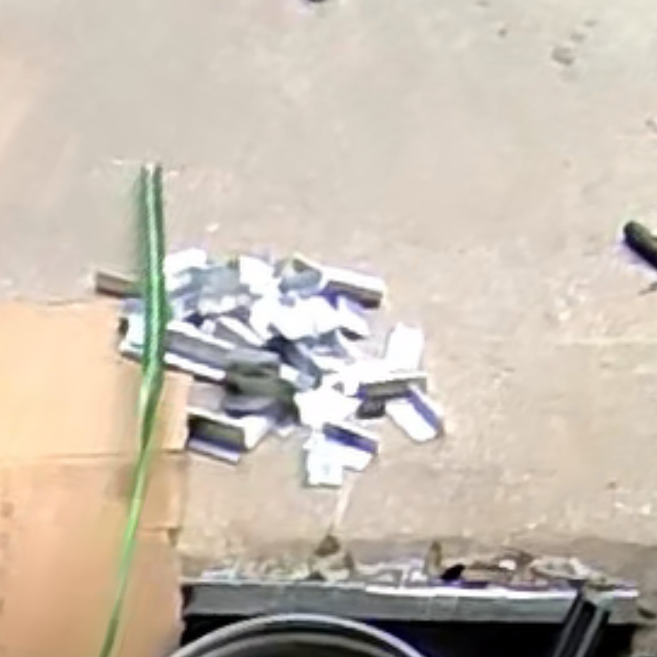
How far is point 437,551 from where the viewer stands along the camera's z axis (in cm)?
133.3

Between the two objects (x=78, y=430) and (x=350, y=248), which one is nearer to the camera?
(x=78, y=430)

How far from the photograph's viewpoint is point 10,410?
1.504 m

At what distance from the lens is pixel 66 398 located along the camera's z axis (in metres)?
1.504

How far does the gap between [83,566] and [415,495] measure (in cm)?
30.1

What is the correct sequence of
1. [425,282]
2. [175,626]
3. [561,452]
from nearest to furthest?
1. [175,626]
2. [561,452]
3. [425,282]

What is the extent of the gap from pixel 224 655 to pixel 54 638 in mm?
159

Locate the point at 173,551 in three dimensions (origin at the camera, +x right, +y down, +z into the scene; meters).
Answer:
(-0.136, 0.196, 1.339)

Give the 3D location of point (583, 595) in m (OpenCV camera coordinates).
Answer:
(0.210, 0.221, 1.238)

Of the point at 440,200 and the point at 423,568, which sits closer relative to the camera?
the point at 423,568

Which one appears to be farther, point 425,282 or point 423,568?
point 425,282

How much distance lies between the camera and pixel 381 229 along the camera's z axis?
182.1cm

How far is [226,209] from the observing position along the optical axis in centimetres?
190.0

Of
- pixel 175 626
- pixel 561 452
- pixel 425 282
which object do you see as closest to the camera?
pixel 175 626

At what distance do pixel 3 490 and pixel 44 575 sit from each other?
0.333ft

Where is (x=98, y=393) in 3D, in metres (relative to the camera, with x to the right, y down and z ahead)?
(-0.223, 0.065, 1.507)

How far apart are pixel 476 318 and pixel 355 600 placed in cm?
46.4

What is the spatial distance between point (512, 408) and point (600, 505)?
17.7cm

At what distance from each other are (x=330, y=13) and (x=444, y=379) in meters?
0.909

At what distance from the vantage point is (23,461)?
1.431m

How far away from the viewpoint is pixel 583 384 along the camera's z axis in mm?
1534

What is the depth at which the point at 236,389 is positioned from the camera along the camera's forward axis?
59.49 inches

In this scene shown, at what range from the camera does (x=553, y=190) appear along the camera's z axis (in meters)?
1.843
